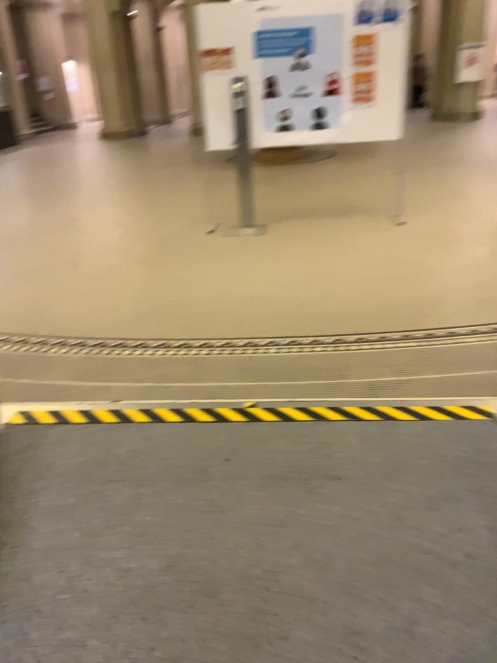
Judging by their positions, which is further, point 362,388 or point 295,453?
point 362,388

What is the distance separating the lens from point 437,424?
7.34 ft

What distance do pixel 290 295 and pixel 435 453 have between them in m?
1.79

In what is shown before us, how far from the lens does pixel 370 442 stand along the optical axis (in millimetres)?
2162

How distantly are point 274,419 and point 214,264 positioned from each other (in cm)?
225

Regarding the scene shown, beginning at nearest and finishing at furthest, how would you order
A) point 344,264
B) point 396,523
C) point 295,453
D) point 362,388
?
point 396,523 → point 295,453 → point 362,388 → point 344,264

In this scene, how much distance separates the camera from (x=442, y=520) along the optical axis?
5.76ft

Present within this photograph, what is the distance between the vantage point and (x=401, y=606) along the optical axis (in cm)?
149

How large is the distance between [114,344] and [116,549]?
5.07 ft

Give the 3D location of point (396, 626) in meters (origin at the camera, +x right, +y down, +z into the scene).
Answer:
(0.39, 0.79, 1.43)

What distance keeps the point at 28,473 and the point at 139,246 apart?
310 centimetres

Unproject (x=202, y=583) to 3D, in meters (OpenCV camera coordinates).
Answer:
(-0.13, 0.75, 1.60)

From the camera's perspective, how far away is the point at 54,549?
1753 millimetres

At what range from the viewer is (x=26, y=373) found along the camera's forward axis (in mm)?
2861

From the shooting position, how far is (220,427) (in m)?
2.32

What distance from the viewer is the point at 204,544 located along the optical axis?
173 cm

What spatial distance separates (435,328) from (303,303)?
85 centimetres

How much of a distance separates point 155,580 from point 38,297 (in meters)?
2.75

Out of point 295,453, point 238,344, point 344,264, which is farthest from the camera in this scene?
point 344,264

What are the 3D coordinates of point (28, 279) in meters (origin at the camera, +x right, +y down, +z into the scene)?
(-1.70, -0.35, 4.27)

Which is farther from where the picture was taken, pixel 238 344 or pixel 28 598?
pixel 238 344

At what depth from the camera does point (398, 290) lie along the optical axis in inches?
143

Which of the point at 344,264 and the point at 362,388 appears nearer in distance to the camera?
the point at 362,388
